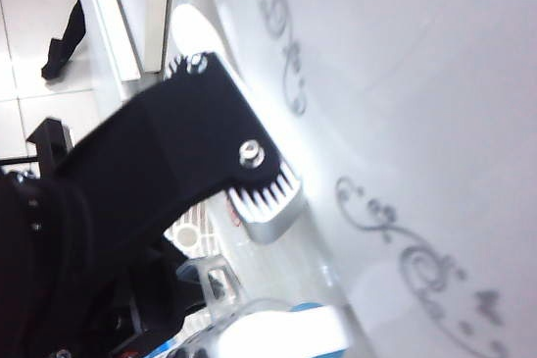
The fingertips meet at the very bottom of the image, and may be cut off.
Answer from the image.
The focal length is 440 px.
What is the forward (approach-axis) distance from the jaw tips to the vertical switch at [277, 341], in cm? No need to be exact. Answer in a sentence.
The forward offset of the vertical switch at [277, 341] from the gripper's fingertips along the tool axis is 3cm.
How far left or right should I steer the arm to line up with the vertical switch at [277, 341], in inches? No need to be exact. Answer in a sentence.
I need to move sideways to line up with the vertical switch at [277, 341], and the move is 1in to the right.
